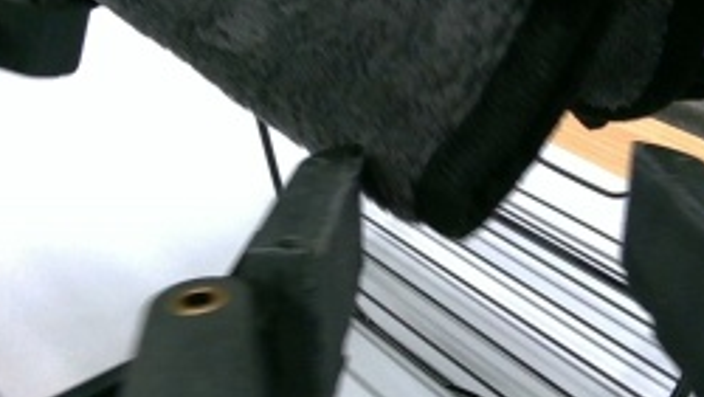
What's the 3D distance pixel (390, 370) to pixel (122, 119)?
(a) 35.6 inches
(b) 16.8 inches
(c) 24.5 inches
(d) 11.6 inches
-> (d) 11.6 inches
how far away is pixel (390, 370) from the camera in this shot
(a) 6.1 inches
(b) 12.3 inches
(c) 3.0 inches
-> (b) 12.3 inches
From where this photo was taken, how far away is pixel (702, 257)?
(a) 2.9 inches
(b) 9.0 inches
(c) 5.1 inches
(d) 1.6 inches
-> (a) 2.9 inches
